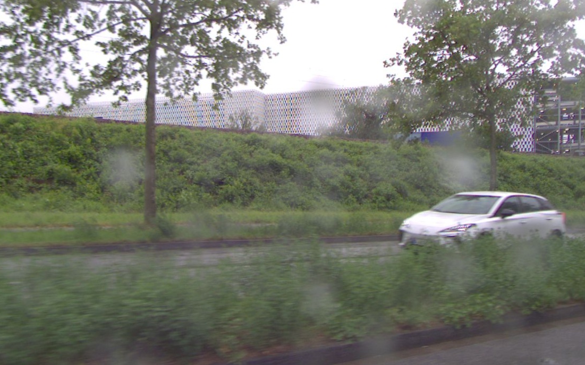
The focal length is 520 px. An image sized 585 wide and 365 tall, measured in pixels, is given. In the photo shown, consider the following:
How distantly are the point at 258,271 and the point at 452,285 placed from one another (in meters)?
2.09

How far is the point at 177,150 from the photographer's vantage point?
31.4 metres

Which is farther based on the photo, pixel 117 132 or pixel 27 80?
pixel 117 132

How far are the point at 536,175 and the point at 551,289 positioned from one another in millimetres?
46489

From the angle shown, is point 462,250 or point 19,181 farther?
point 19,181

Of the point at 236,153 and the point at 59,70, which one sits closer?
the point at 59,70

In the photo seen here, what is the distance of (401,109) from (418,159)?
19.3 metres

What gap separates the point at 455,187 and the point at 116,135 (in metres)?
26.2

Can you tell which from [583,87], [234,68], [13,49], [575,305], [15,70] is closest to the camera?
[575,305]

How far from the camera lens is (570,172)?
52498mm

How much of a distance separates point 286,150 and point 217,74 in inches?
801

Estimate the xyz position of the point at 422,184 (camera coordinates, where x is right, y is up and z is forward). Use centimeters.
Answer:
(951, -15, 3993)

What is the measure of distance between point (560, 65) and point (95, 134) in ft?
77.6

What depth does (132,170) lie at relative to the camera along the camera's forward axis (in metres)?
28.3

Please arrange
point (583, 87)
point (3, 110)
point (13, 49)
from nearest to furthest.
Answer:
point (13, 49), point (3, 110), point (583, 87)

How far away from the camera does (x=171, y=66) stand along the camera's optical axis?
16825 millimetres

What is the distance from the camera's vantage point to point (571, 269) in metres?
7.27

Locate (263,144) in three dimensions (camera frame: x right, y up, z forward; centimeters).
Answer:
(-200, 242, 3472)

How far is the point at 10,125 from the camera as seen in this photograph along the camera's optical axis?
27.5 metres

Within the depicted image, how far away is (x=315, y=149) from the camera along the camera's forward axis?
38.2 meters

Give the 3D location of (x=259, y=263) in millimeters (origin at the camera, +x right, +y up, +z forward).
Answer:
(-377, -862, 5793)

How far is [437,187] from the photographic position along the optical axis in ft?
134

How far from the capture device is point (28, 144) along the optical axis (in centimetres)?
2714
